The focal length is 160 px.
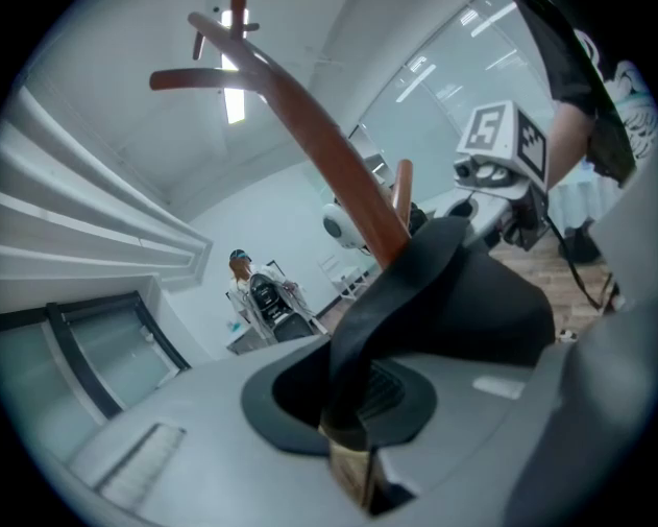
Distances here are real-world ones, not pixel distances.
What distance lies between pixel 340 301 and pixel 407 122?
9.653ft

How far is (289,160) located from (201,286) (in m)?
2.639

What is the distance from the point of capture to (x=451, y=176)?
1.578 m

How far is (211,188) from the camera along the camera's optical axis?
83.07 inches

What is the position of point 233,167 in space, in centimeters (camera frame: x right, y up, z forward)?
(-167.6, 167.0, 223.9)

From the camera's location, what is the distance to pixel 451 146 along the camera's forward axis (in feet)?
4.364

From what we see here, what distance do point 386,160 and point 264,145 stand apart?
219.1cm

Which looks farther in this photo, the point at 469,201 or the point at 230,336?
the point at 230,336

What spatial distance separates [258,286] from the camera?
121.6 cm

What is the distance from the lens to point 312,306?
2.623m

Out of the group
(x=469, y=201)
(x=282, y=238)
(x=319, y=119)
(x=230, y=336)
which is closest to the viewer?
(x=319, y=119)

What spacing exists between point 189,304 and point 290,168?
2.646 metres

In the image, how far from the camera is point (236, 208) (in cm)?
224.7

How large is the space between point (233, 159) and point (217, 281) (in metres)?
2.122

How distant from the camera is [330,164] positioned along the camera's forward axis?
0.316 feet

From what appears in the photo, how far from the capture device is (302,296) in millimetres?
2526

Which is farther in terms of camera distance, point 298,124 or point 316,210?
point 316,210

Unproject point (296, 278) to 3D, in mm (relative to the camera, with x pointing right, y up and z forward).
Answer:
(-533, -241, 2555)

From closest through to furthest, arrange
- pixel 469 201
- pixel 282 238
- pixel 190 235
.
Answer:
pixel 469 201
pixel 190 235
pixel 282 238

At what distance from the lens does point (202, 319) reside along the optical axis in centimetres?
150.9

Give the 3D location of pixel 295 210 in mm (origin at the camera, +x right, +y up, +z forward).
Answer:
(-573, 914, 2584)

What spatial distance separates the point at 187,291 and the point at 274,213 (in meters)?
1.719

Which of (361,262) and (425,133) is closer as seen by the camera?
(425,133)
